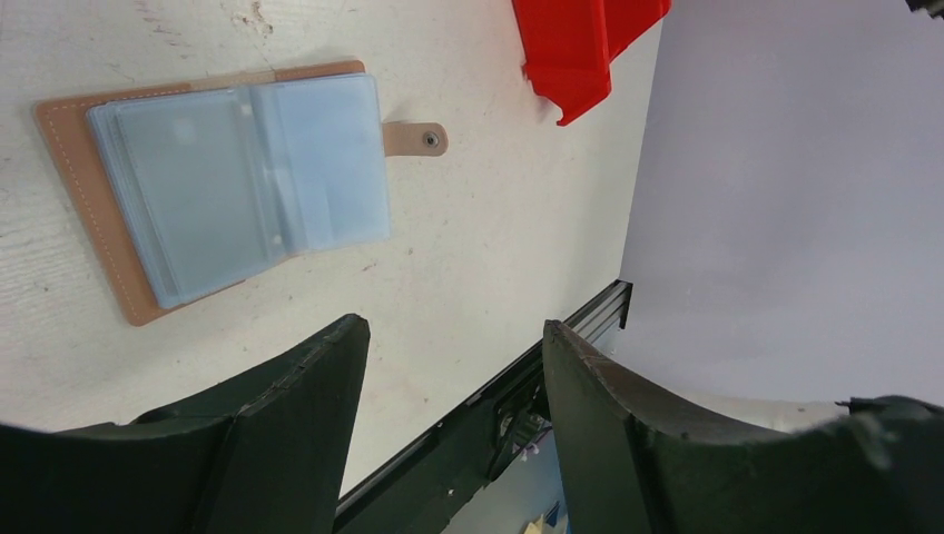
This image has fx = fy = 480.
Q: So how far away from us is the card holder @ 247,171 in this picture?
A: Approx. 24.6 cm
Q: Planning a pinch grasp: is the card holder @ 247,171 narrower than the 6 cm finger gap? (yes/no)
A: No
